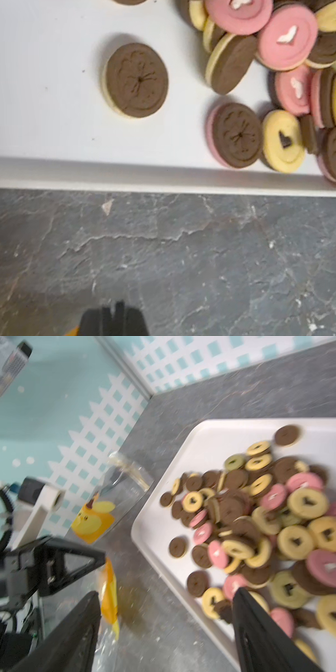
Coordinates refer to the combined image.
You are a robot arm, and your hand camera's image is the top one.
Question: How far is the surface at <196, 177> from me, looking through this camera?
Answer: approximately 8.4in

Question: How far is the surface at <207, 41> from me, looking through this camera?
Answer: approximately 8.2in

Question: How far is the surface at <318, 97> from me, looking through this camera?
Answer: approximately 9.8in

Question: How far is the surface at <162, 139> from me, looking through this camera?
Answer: approximately 8.0in

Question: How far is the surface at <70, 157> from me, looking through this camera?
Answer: approximately 6.9in

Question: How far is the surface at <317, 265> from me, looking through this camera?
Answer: approximately 10.5in

